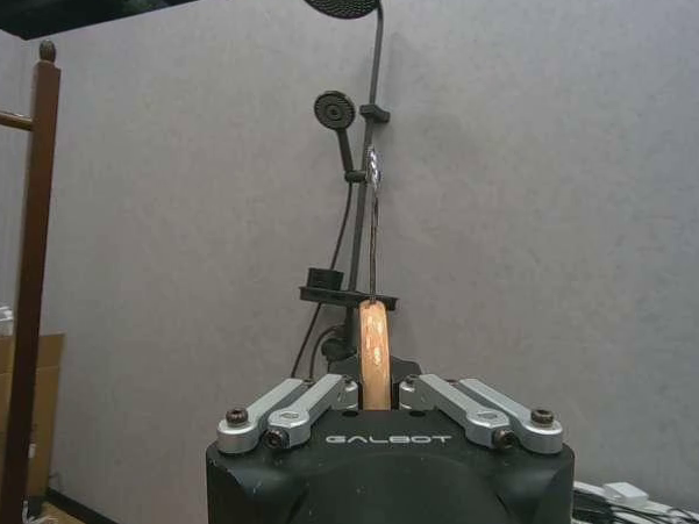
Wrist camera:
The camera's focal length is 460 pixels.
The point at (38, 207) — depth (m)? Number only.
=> 0.82
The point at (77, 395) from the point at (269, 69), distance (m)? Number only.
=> 1.65
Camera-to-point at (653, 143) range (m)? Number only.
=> 1.09
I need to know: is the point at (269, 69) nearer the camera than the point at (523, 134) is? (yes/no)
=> No
